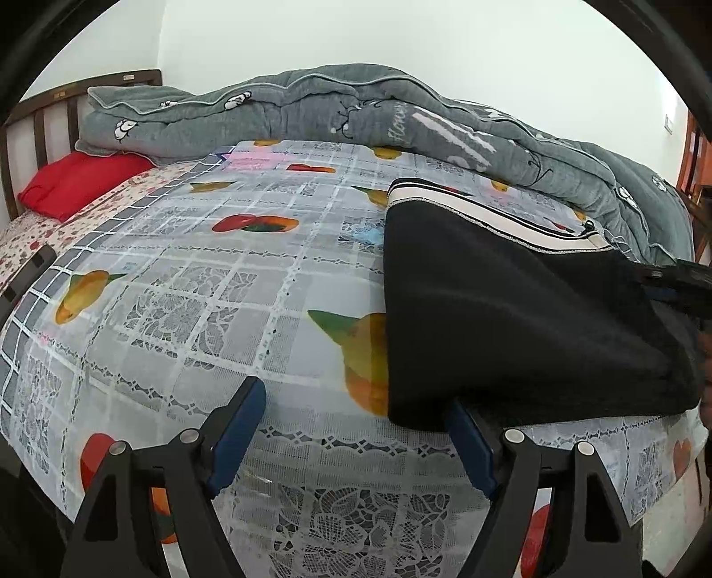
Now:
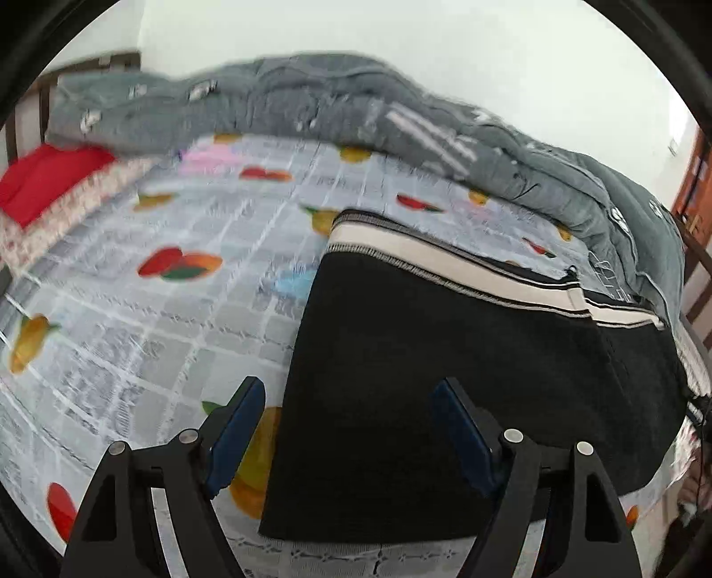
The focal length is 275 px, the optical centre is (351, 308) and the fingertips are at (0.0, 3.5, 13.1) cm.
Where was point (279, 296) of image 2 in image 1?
[359, 242]
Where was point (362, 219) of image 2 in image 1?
[413, 183]
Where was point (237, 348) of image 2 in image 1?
[334, 271]
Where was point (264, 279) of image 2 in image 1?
[342, 232]
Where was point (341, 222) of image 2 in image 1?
[395, 187]
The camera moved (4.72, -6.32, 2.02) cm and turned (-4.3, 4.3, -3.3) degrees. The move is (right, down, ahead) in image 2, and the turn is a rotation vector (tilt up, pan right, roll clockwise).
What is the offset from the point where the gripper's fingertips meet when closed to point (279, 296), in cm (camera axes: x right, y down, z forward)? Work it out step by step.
In image 1: (359, 242)
Lens distortion: small
With the camera's turn undone = (359, 242) rotated by (4.3, -4.3, 3.3) degrees = (343, 220)
Disparity in y = 220 - 296 = -76 px
Pixels from centre = 220 - 308 = -88 px
Depth = (focal length · move down - pixels from centre · move ahead) / disparity = (275 · (-6.32) - (-88) · 2.02) / (-76) = (-1738 - (-177.76)) / (-76) = -1560.24 / (-76) = 20.5 cm
Right of the camera = (x - centre x) · depth / focal length = (279 - 351) · 20.5 / 275 = -5.4 cm
Down from the camera = (y - centre y) · depth / focal length = (296 - 308) · 20.5 / 275 = -0.9 cm
From the fingertips = (right, down, depth) - fingertips = (-5.4, -0.9, 20.5) - (0.0, 3.5, 13.1) = (-5.4, -4.4, 7.4) cm
If I closed now, would that point be between the fingertips? no
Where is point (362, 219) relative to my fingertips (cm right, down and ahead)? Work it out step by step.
In image 1: (413, 183)
Lens distortion: too large to triangulate
Depth by eye ≈ 22.7 cm
Right of the camera ≈ 1.0 cm
Down from the camera ≈ -7.7 cm
From the fingertips = (right, down, depth) - fingertips = (1.0, -7.7, 22.7) - (0.0, 3.5, 13.1) = (1.0, -11.2, 9.6) cm
If I closed now, would that point be between the fingertips? no
